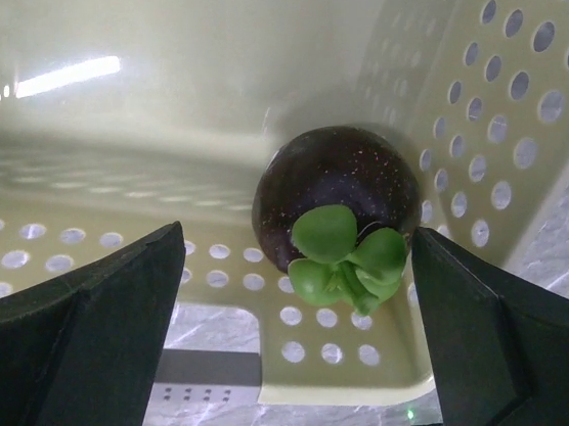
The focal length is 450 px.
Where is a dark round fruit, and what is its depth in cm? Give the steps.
Location: (336, 166)
Edges: (253, 210), (414, 176)
Apparent span = √((414 - 253)² + (210 - 176)²) = 165 px
True span ≈ 6.0 cm
Distance from the camera = focal length · true span / apparent span = 450 · 6.0 / 165 = 16.4 cm
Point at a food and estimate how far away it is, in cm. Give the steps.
Location: (336, 198)
Edges: (308, 303), (360, 128)
Apparent span = √((360 - 308)² + (303 - 128)²) = 183 px
True span ≈ 6.4 cm
Distance from the camera = focal length · true span / apparent span = 450 · 6.4 / 183 = 15.7 cm
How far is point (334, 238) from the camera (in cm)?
14.2
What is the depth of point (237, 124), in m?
0.183
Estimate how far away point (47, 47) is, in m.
0.158
